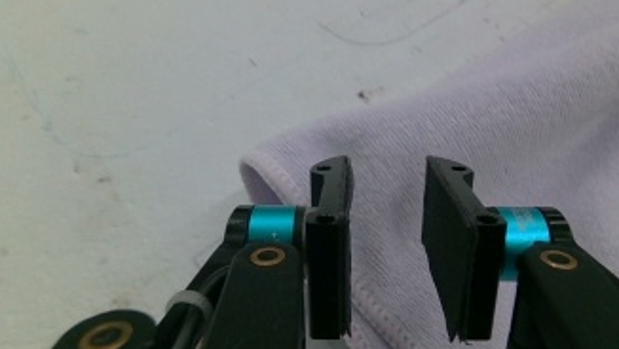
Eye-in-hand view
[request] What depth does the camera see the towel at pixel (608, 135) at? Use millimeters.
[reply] 155 millimeters.
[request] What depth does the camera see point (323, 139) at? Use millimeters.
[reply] 136 millimeters.
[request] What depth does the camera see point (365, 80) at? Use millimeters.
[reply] 191 millimeters.
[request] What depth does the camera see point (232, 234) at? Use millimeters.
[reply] 84 millimeters.
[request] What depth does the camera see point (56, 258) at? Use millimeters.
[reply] 157 millimeters.
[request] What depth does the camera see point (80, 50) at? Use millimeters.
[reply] 217 millimeters.
